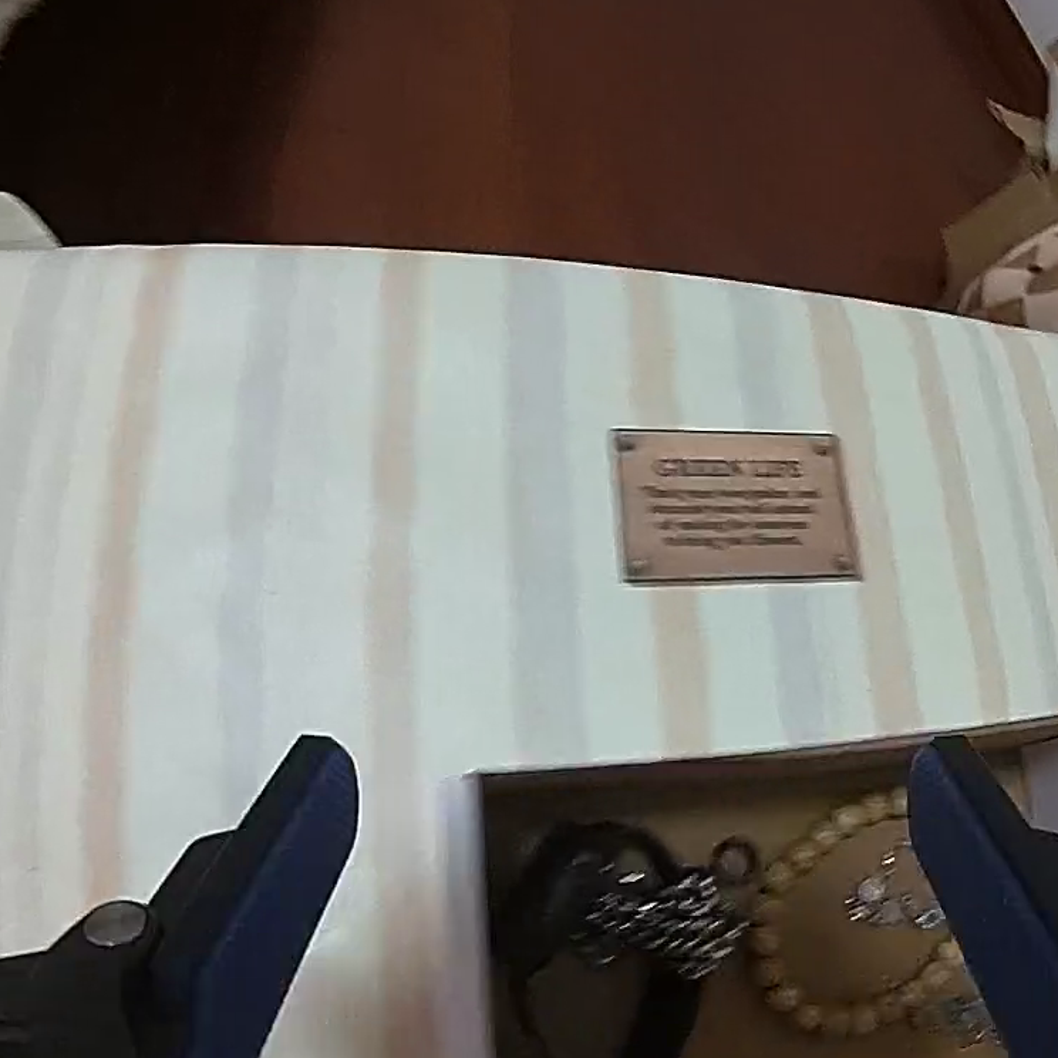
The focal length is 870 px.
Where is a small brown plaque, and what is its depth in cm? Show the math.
Location: (711, 504)
Opposite edges: (617, 506), (848, 506)
Apparent size = 848 − 617 = 231 px
Real size ≈ 7.4 cm
Distance from the camera = focal length × real size / apparent size = 870 × 7.4 / 231 = 27.9 cm
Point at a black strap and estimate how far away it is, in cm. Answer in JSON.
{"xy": [546, 909], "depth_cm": 18.0}
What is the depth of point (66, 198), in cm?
75.3
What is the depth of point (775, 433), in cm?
27.5
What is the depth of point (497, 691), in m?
0.23
